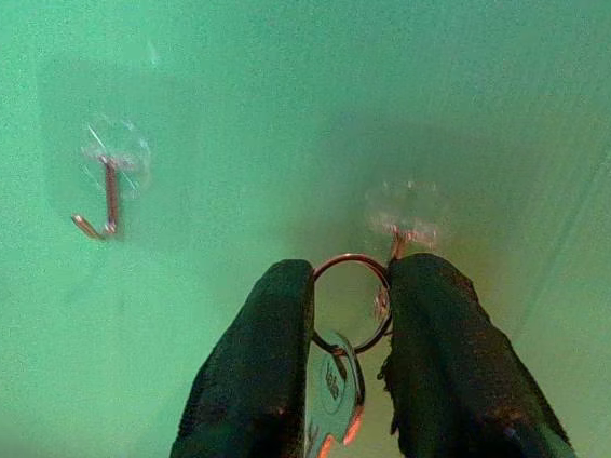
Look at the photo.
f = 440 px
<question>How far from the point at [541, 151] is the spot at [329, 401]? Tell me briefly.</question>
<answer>~7.7 centimeters</answer>
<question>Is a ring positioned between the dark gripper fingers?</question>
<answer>Yes</answer>
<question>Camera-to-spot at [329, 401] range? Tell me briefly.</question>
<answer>Its depth is about 10.6 centimeters.</answer>
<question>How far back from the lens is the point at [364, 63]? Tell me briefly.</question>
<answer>Estimated at 10.0 centimeters.</answer>
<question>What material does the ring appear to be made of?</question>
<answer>Metal</answer>
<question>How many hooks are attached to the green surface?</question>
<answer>Two</answer>
